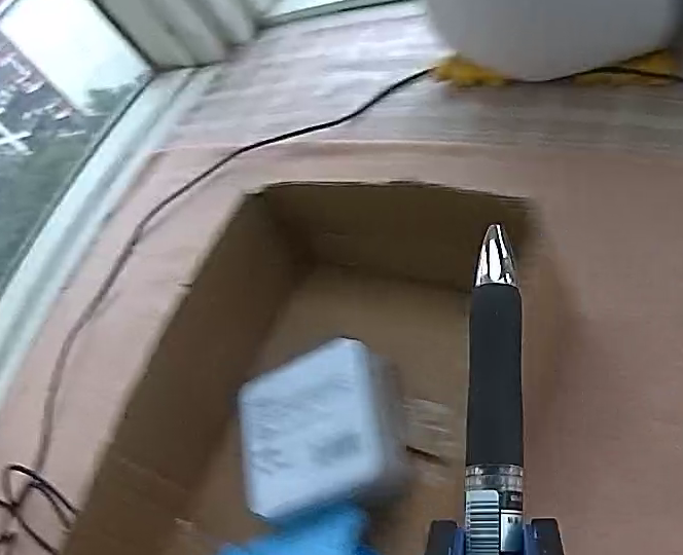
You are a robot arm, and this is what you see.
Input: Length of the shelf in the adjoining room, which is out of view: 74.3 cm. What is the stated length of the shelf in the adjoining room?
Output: The stated length of the shelf is 74.3 cm.
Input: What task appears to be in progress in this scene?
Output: A gripper appears to be moving a pen into or out of a container.
Input: So how far away from us is point column 569, row 133 in this picture? I need it in centimeters.
Output: roughly 32.7 centimeters
Input: Say which is nearer to the lens: point column 615, row 495 or the open cardboard box at column 148, row 442.
Output: point column 615, row 495
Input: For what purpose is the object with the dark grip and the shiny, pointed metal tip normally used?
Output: Writing or drawing
Input: I'd like the distance from the camera to the black pen at column 494, row 381. I need it in centimeters.
Output: roughly 12.0 centimeters
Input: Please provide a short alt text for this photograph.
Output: A gripper holds a pen near an open cardboard box containing a white object, beside a window.
Input: does the camera sit more than 60 centimeters from point column 211, row 458
Output: no
